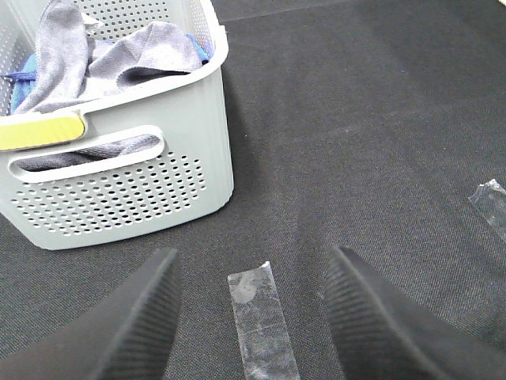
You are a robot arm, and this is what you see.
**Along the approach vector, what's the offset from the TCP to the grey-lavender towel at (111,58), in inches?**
Around 16.1 inches

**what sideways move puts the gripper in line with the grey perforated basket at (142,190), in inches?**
3.9 inches left

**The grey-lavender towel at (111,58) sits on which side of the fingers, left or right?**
Left

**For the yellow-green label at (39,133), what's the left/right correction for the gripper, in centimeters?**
14.7 centimeters left

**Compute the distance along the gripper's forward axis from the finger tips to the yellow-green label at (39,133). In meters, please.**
Around 0.170 meters

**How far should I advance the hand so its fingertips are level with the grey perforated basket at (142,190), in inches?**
Around 9.3 inches

